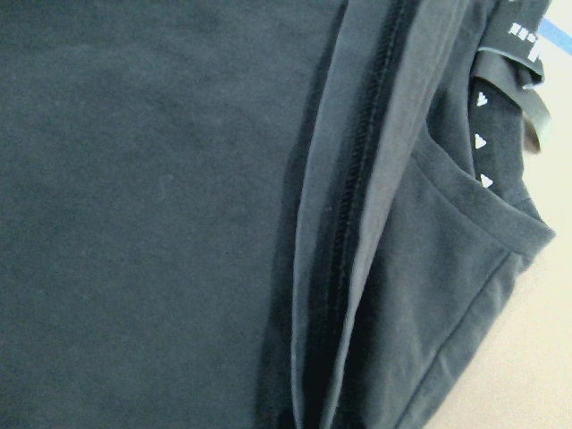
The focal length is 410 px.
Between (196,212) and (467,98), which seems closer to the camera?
(196,212)

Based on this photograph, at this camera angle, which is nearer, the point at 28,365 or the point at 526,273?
the point at 28,365

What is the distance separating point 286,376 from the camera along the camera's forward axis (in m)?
0.153

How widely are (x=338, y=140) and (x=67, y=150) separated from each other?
0.098 meters

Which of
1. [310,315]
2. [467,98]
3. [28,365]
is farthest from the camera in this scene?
[467,98]

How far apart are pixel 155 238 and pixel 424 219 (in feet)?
0.348

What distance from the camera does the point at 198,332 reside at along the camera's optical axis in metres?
0.144

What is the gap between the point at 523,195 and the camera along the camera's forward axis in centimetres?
18.7

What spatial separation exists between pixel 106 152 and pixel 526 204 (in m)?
0.177

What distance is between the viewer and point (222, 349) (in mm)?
145

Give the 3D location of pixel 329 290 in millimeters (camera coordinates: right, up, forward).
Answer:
(16, -29, 156)

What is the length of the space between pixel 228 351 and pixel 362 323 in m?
0.052

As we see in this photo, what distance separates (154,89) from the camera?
149 millimetres

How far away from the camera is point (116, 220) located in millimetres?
140

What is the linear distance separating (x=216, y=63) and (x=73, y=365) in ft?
0.380

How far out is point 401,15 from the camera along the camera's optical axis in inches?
6.82

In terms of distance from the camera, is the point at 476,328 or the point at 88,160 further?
the point at 476,328

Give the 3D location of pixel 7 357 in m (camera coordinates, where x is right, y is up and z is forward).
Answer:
(-0.087, -0.045, 0.128)

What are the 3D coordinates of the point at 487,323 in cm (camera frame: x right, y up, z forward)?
(8.5, -4.7, 17.6)

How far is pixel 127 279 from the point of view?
0.139 meters

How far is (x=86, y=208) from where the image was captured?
5.41 inches

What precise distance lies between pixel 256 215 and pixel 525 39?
15.0cm

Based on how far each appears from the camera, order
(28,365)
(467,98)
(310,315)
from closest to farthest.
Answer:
1. (28,365)
2. (310,315)
3. (467,98)
